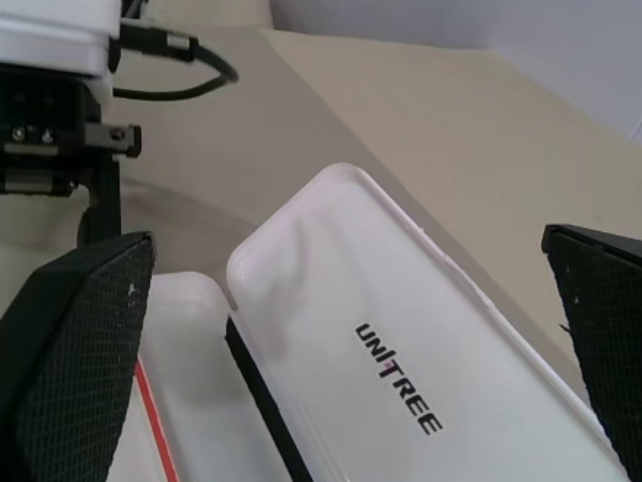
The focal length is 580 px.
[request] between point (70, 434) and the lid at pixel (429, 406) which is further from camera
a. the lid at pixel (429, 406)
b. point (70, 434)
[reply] a
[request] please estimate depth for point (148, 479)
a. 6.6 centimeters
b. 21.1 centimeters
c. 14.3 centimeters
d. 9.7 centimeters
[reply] b
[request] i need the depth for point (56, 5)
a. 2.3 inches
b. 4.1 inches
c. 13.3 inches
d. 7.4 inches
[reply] d
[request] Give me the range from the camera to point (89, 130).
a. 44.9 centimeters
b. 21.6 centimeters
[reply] b
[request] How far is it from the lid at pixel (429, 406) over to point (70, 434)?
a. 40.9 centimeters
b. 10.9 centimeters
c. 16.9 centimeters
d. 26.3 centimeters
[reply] c
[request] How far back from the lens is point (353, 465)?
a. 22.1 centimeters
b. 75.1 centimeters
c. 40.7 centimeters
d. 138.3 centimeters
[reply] a
